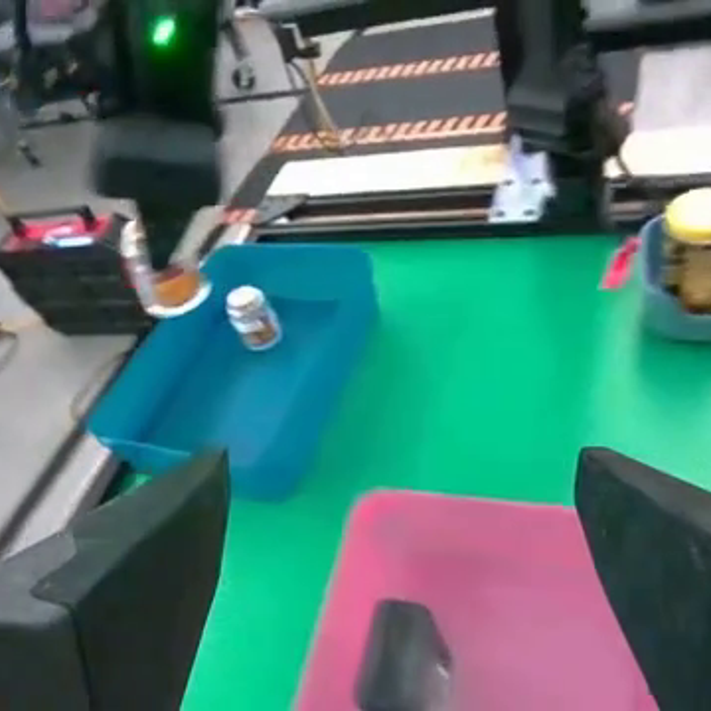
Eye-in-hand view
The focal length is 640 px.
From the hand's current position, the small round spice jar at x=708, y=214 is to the right.
